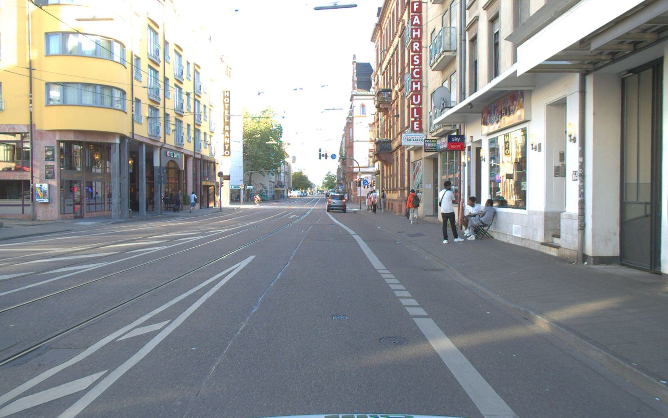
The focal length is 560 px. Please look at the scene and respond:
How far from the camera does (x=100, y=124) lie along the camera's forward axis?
1292 inches

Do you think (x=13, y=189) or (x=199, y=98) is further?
(x=199, y=98)

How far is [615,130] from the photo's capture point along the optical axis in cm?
1113

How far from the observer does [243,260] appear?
43.5 feet

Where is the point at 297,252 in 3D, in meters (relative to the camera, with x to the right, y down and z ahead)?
(-1.11, 1.20, 15.09)

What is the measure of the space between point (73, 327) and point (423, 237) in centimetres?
1402

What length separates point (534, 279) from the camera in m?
9.94

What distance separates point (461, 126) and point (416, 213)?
6.82m

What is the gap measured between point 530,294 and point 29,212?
105 ft

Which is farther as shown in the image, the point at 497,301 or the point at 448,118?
the point at 448,118

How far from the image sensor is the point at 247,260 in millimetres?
13278

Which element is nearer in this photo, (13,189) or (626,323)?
(626,323)

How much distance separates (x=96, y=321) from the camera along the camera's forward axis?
703 cm

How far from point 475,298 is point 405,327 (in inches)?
102

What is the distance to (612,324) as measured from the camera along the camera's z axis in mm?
6412

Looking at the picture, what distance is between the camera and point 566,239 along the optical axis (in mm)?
12284

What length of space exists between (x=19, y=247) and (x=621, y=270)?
673 inches

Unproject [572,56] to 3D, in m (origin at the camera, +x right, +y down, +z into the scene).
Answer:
(4.25, -2.59, 10.26)

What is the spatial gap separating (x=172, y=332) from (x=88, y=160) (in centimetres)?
3407

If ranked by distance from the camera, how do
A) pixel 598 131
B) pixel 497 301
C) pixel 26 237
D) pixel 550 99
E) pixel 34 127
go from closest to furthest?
pixel 497 301
pixel 598 131
pixel 550 99
pixel 26 237
pixel 34 127

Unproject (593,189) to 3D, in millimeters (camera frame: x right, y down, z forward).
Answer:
(5056, -303, 11193)

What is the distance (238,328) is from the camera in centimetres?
667

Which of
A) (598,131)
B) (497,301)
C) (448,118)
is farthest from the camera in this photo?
(448,118)
